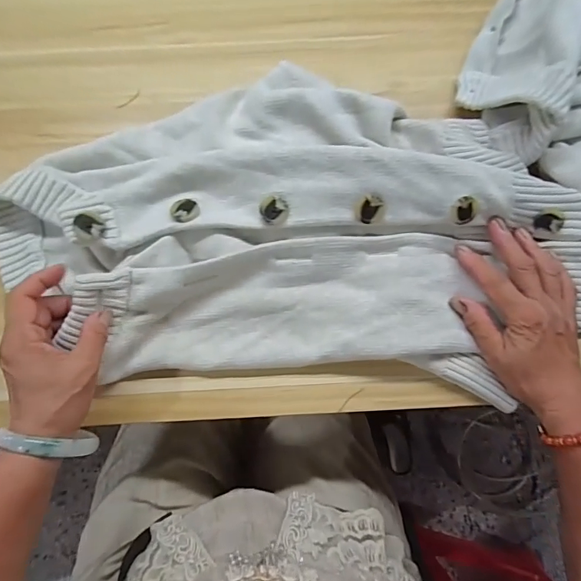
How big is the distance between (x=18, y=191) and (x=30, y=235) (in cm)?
4.7

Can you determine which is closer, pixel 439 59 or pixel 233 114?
pixel 233 114

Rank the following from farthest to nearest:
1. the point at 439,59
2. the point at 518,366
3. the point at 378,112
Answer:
the point at 439,59
the point at 378,112
the point at 518,366

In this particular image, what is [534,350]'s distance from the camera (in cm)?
35.2

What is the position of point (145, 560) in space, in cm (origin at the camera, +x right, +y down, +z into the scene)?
(-13.2, 24.6, 39.3)

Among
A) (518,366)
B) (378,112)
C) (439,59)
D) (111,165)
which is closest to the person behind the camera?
(518,366)

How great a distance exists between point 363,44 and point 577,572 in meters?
0.551

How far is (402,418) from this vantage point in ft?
3.309

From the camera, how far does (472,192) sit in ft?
1.240

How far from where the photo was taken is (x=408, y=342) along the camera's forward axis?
37.0 cm

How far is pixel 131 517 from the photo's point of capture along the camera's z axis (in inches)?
16.88

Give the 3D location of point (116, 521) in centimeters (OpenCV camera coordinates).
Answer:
(-17.5, 23.2, 43.4)

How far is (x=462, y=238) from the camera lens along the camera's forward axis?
402mm

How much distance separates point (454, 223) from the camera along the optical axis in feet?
1.275

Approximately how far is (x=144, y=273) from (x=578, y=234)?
0.400 m

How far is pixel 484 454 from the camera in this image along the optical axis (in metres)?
1.016

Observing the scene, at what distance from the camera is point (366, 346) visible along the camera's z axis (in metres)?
0.379

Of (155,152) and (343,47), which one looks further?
(343,47)

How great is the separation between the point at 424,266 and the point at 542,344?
0.116 meters

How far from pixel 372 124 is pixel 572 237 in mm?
215

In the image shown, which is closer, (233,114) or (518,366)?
(518,366)

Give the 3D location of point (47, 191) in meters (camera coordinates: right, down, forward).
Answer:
(-0.234, -0.095, 0.414)

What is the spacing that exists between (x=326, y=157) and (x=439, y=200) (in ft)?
0.359
